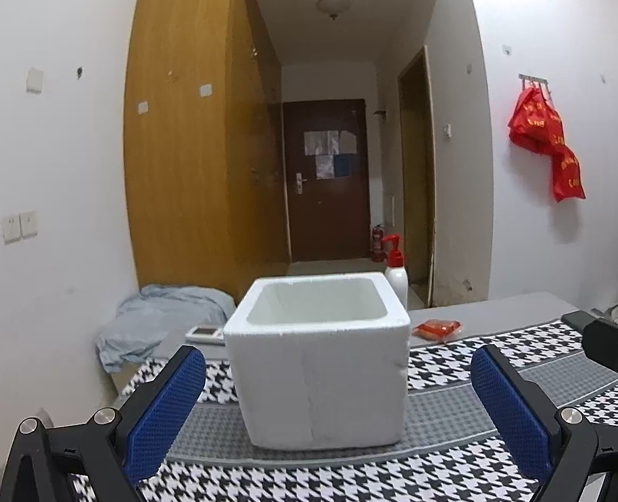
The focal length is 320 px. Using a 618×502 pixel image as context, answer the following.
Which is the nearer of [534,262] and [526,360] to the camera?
[526,360]

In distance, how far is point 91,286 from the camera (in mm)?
1160

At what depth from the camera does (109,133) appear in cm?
128.3

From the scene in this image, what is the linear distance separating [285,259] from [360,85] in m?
2.361

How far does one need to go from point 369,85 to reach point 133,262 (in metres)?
3.444

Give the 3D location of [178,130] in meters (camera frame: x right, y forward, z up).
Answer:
(-0.649, 1.403, 0.582)

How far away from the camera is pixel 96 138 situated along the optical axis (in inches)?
46.20

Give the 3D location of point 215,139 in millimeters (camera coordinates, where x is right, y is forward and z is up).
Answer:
(-447, 1411, 524)

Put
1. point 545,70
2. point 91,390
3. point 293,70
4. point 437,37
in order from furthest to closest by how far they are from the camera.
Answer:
1. point 293,70
2. point 437,37
3. point 545,70
4. point 91,390

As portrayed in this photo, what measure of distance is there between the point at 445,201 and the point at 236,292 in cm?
141.7

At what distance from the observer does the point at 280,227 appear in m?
3.363

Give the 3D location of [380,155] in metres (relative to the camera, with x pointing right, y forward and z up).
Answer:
(0.881, 3.807, 1.188)

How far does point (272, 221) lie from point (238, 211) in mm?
1110

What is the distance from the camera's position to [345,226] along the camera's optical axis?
4018 millimetres

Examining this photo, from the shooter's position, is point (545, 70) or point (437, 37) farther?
point (437, 37)

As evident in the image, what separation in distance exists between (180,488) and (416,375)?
365mm

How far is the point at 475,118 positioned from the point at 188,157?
57.46 inches

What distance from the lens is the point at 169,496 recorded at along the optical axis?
243 mm

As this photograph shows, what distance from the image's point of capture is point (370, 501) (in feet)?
0.776

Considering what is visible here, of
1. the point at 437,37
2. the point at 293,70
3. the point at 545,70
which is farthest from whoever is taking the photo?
the point at 293,70

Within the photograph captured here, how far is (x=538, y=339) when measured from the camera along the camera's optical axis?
1.521 ft

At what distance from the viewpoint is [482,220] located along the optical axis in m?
1.463

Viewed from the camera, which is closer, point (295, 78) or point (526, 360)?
point (526, 360)
